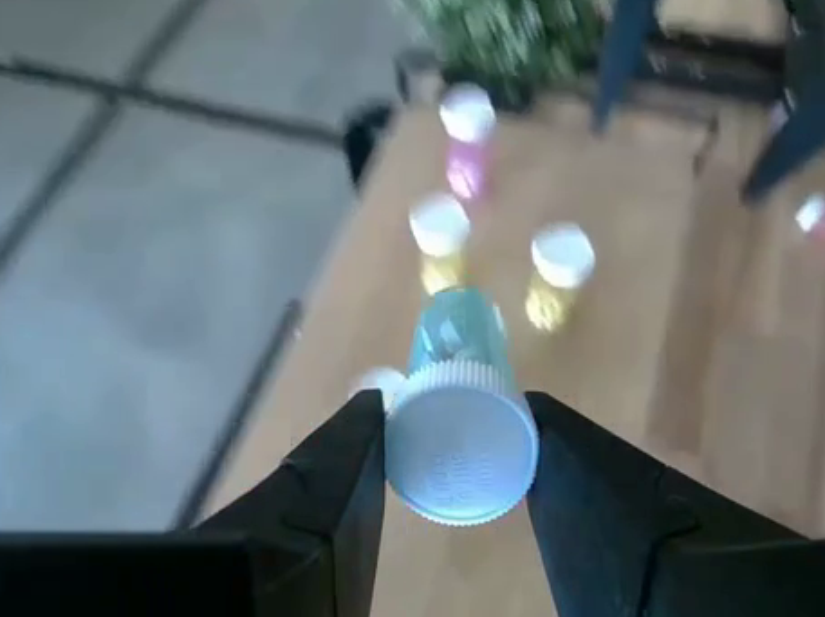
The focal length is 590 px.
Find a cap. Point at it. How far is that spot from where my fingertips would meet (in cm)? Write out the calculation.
Where the fingertips would meet: pixel (464, 421), depth ≈ 11.0 cm
Cap: pixel (461, 423), depth ≈ 8.9 cm
Ahead = object depth - fingertip depth = 8.9 - 11.0 = -2.1 cm
Right of the fingertips ≈ -0.2 cm
Down from the fingertips ≈ -0.3 cm
Total distance = √(ahead² + right² + down²) = √((-2.1)² + (-0.2)² + (-0.3)²) = 2.1 cm
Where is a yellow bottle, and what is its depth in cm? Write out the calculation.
Pixel: (560, 244)
Edges: (533, 275), (586, 280)
Span in the image = √((586 - 533)² + (280 - 275)²) = 53 px
Real span ≈ 2.4 cm
Depth = focal length × real span / span in the image = 590 × 2.4 / 53 = 26.7 cm
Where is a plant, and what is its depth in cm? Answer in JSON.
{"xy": [511, 36], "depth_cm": 44.2}
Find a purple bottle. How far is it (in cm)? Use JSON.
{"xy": [464, 112], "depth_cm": 31.8}
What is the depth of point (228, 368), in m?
1.394
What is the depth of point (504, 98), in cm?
47.8
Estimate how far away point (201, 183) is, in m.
1.648
